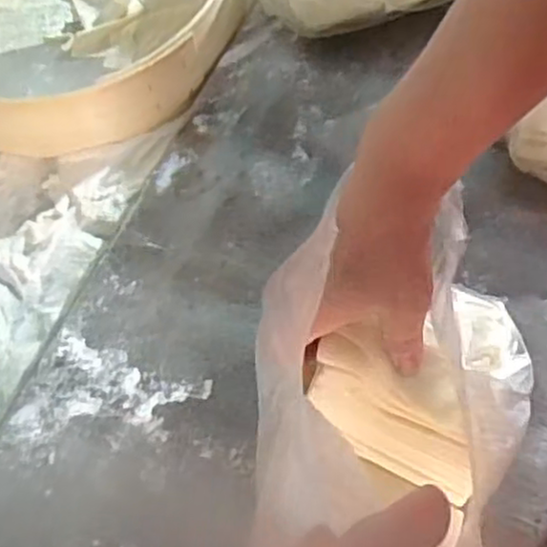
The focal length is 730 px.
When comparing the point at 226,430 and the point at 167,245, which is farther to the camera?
the point at 167,245

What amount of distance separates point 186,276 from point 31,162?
0.568ft

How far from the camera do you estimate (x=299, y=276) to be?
37.6 cm

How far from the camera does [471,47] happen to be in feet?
1.051

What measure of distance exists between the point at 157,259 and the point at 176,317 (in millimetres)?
47

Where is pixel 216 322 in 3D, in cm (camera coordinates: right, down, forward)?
(-3.7, 3.2, 48.4)

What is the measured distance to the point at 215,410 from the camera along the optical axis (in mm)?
462

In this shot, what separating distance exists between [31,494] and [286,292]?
20.7 centimetres

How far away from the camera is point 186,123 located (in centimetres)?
55.4

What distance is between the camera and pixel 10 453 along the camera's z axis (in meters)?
0.465

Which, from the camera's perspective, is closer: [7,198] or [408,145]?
[408,145]

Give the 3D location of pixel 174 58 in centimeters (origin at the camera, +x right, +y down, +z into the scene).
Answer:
(-7.2, -15.7, 52.5)

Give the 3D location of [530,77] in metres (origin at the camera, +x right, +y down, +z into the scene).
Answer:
(0.119, -0.091, 0.327)

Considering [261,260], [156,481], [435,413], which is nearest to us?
[435,413]

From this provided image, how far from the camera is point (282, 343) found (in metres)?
0.353

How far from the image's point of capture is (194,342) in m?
0.479

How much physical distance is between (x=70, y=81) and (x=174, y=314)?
0.232 metres

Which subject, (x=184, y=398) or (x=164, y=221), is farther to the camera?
(x=164, y=221)

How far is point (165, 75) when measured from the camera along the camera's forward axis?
0.534 metres

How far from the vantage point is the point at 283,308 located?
0.378 metres

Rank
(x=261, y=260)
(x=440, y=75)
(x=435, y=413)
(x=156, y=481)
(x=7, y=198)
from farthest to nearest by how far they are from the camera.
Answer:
1. (x=7, y=198)
2. (x=261, y=260)
3. (x=156, y=481)
4. (x=435, y=413)
5. (x=440, y=75)

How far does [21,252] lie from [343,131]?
10.06 inches

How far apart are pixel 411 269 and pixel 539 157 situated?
19.8 centimetres
